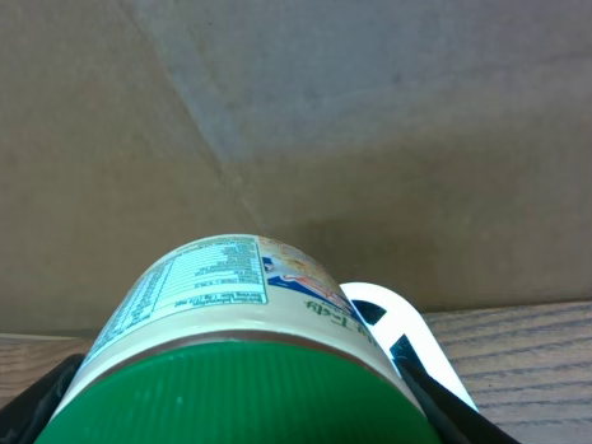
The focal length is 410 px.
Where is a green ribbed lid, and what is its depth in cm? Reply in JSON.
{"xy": [222, 398], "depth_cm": 5.3}
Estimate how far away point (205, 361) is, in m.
0.058
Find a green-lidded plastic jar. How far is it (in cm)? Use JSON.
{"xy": [245, 375], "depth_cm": 5.6}
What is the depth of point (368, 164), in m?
0.159
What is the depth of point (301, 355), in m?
0.061
